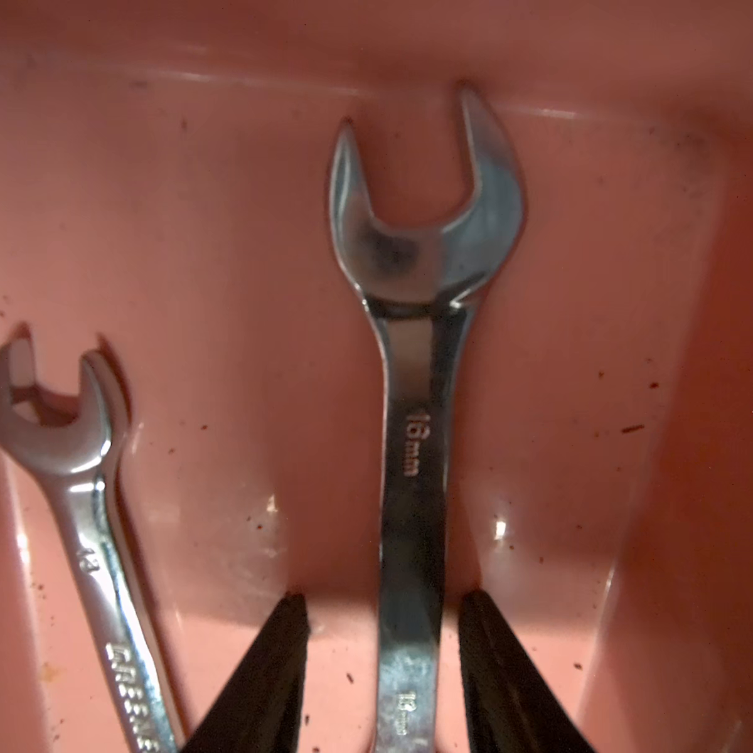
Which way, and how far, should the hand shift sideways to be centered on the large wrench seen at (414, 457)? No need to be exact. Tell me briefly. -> Something like 6 millimetres right.
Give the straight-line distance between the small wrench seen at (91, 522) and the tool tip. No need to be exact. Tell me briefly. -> Around 65 millimetres, I'd say.
